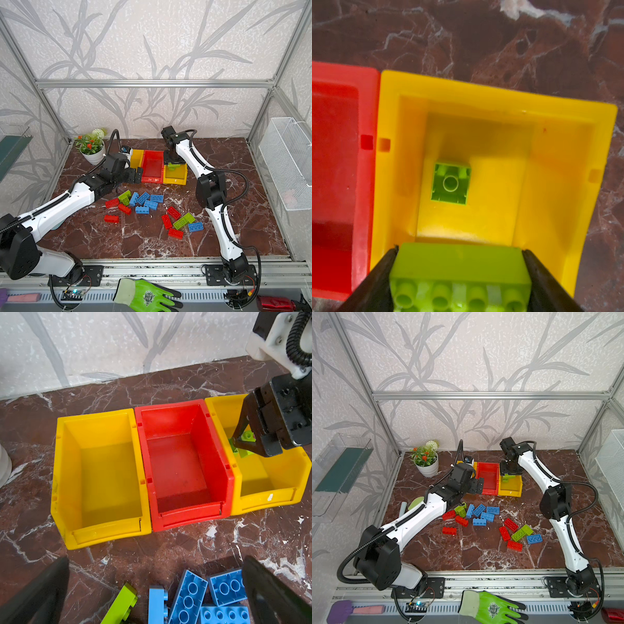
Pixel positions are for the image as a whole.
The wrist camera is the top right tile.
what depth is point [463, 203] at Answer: 0.148m
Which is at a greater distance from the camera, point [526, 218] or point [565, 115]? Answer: Point [526, 218]
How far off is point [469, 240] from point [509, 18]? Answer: 0.195m
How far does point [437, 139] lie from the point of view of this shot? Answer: 0.163m
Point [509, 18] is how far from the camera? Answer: 0.157m
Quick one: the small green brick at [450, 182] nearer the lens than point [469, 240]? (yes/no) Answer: Yes
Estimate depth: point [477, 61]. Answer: 0.160m
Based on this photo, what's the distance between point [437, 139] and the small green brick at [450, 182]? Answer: 0.042m
